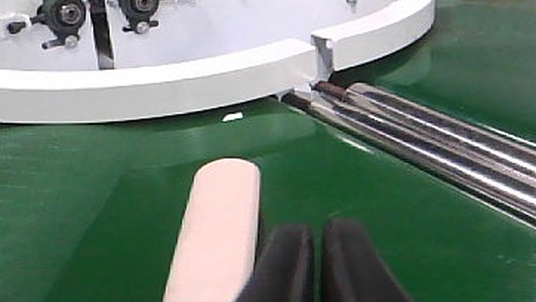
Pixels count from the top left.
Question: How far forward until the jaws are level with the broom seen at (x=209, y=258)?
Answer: 183 millimetres.

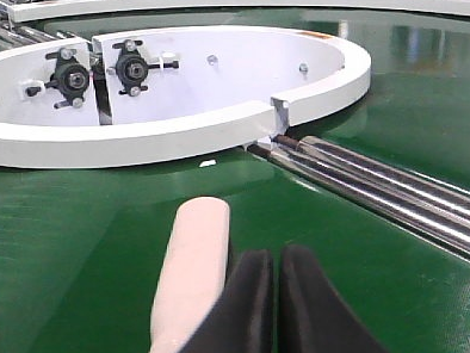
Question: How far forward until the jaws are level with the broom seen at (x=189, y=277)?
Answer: 184 millimetres.

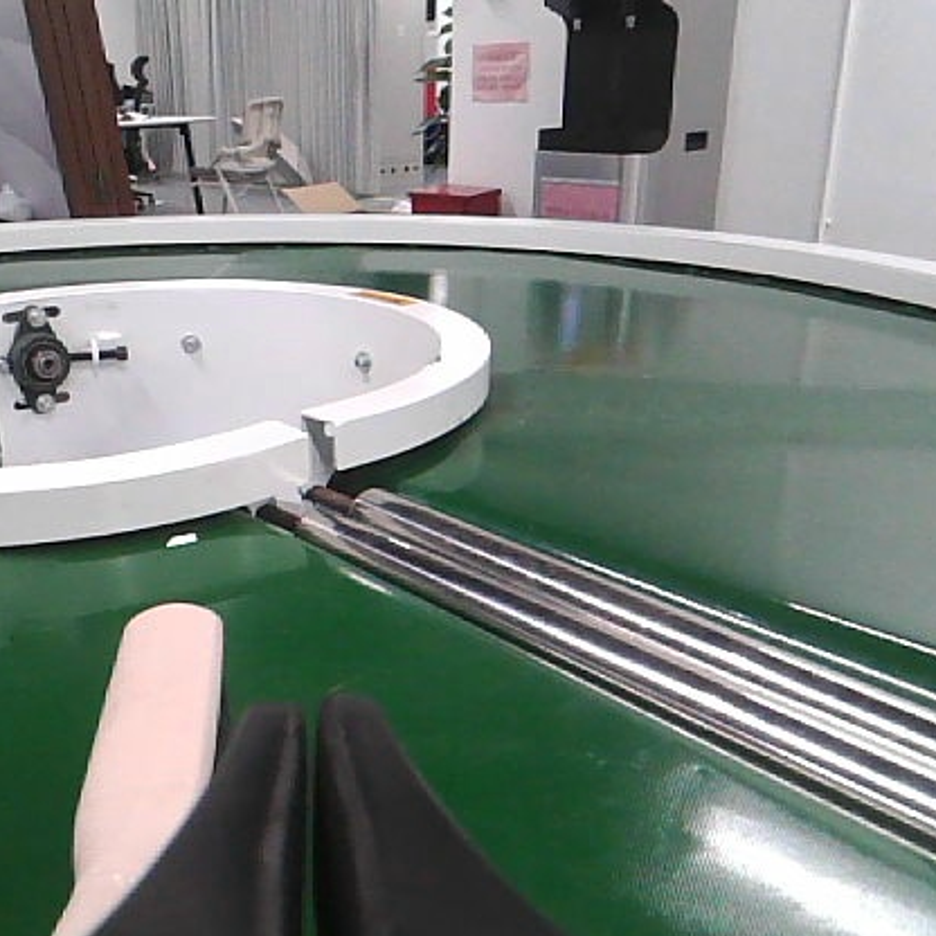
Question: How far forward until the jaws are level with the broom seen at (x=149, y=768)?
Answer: 177 millimetres.

